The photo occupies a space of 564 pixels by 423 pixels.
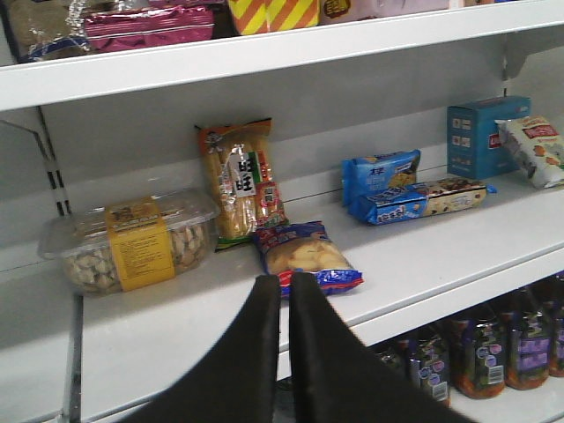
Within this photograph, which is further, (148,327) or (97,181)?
(97,181)

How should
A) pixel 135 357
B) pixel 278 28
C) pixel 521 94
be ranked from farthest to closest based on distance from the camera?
pixel 521 94, pixel 135 357, pixel 278 28

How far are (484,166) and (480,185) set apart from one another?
14.9 centimetres

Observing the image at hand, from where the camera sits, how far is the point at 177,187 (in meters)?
0.74

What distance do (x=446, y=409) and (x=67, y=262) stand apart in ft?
1.95

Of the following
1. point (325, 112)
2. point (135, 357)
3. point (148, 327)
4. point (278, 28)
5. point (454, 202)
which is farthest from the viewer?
point (325, 112)

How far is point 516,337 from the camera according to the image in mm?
702

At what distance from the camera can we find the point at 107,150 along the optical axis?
0.68 meters

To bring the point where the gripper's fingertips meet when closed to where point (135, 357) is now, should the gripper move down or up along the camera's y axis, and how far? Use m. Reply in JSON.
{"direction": "down", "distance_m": 0.138}

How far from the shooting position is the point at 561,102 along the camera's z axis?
0.84 m

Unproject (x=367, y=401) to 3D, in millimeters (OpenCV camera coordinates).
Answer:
(12, 29, 63)

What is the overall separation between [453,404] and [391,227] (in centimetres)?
30.9

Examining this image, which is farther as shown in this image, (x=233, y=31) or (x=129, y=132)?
(x=129, y=132)

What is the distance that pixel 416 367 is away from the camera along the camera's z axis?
26.63 inches

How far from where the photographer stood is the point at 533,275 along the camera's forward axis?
585 millimetres

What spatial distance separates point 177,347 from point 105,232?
0.674ft

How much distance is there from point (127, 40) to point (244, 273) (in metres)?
0.34

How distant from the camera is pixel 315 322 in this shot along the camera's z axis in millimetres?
90

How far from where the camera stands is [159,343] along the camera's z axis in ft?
1.59

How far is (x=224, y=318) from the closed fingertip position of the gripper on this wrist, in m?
0.42

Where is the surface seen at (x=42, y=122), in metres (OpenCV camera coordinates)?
(-0.346, -0.111, 0.637)

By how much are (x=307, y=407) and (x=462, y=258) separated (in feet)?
1.89

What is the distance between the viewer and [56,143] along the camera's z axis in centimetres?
65.2

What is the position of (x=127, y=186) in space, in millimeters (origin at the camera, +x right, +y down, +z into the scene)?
(-249, -21, 707)

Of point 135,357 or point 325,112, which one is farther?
point 325,112

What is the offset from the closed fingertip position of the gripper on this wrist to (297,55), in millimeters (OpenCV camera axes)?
(14, -160, 273)

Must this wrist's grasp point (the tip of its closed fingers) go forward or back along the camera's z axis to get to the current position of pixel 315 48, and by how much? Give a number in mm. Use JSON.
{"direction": "forward", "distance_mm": 279}
